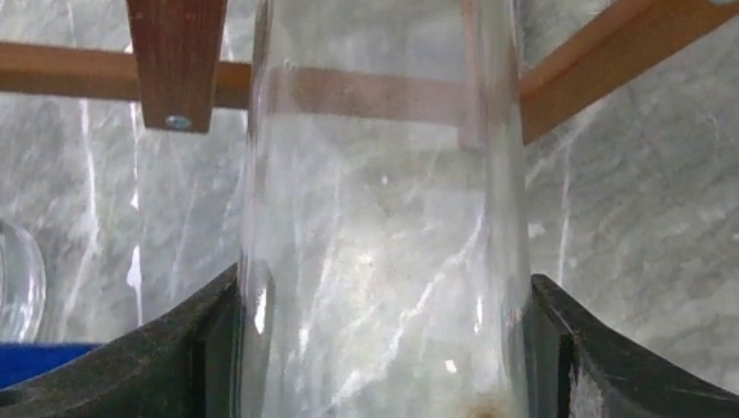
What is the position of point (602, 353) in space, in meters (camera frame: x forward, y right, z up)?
(0.092, 0.033, -0.021)

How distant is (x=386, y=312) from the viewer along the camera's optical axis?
0.11m

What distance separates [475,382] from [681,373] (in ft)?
0.12

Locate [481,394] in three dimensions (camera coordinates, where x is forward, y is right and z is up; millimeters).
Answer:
(113, 19, -32)

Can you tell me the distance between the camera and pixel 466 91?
12.4 centimetres

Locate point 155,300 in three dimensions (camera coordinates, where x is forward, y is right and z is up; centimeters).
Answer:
(32.3, -10.1, -4.3)

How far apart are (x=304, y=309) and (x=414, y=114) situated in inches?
1.58

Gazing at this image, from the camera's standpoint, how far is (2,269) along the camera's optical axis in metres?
0.35

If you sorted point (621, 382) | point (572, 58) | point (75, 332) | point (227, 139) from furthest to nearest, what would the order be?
point (75, 332) → point (227, 139) → point (572, 58) → point (621, 382)

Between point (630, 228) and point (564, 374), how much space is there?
12.6 centimetres

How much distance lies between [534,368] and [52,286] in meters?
0.32

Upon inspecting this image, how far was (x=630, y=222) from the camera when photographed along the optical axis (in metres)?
0.21

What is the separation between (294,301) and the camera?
11.6 centimetres

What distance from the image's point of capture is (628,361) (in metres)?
0.09

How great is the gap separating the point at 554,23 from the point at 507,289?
147 mm

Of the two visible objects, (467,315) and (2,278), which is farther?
(2,278)

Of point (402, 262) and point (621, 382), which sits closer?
point (621, 382)

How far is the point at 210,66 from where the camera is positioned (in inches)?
6.85

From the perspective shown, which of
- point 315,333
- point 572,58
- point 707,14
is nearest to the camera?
point 315,333

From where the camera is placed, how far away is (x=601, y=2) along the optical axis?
0.742ft

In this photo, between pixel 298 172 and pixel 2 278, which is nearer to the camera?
pixel 298 172

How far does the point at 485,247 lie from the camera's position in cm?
11.9
